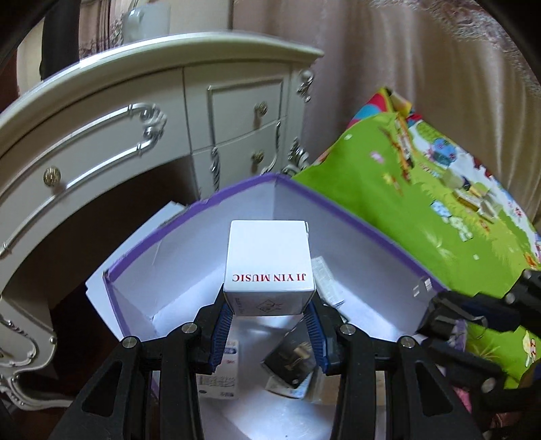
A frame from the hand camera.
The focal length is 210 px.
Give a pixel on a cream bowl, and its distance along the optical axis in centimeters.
no cream bowl visible
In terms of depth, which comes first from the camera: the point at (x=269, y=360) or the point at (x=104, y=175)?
the point at (x=269, y=360)
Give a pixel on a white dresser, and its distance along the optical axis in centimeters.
(x=210, y=112), 29 cm
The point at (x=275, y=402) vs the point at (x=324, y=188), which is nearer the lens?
the point at (x=275, y=402)
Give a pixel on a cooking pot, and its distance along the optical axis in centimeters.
not in this picture
